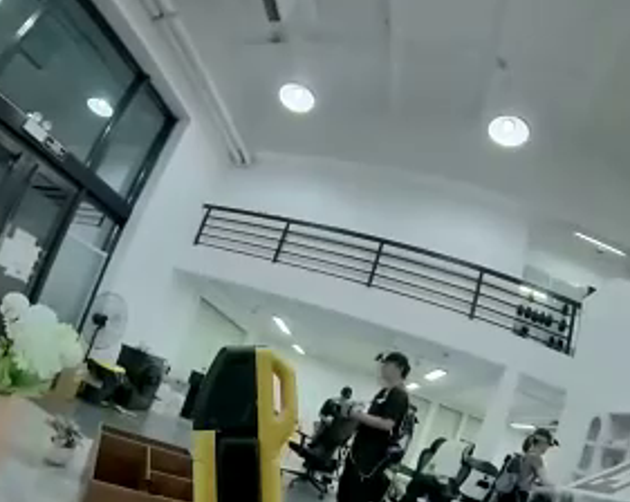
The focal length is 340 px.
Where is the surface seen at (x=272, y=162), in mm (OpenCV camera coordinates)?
(-716, -1589, 6183)

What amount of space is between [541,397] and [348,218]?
3.771 metres

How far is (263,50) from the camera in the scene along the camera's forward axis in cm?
502.2

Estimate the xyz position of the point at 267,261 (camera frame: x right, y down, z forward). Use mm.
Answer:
(-710, 141, 5234)

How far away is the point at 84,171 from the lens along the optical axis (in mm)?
3705

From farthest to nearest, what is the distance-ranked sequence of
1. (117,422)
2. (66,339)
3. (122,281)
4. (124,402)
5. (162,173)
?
1. (162,173)
2. (122,281)
3. (124,402)
4. (117,422)
5. (66,339)

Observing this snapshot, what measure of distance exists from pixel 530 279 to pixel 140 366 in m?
5.719

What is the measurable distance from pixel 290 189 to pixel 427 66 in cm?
270.7

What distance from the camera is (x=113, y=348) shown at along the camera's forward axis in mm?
3918

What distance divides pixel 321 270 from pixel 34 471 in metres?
4.733

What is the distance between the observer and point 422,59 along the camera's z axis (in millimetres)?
4561

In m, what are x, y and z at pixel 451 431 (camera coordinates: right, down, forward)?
(2.395, 2.802, 5.046)

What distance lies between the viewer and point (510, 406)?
3868mm

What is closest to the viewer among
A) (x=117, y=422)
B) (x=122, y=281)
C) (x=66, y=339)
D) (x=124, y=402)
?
(x=66, y=339)

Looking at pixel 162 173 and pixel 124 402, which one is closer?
pixel 124 402

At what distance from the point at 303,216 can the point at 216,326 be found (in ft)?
8.413

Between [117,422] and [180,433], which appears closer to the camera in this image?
[117,422]

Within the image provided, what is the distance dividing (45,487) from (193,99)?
573.3cm

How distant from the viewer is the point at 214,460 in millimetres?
86

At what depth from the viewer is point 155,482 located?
43.0 cm

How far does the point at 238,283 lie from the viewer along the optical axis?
16.743 ft

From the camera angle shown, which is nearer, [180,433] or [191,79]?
[180,433]

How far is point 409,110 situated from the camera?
5159 millimetres
